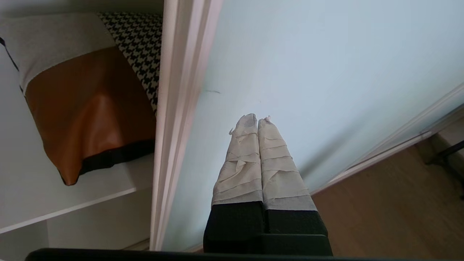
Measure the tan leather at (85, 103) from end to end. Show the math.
Actual size ≈ 19.1 cm
Opposite edges: (62, 62), (110, 148)
Size in the image = √((110 − 62)² + (148 − 62)²) = 98 px
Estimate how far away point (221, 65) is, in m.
0.17
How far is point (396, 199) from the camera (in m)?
1.37
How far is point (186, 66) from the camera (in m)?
0.15
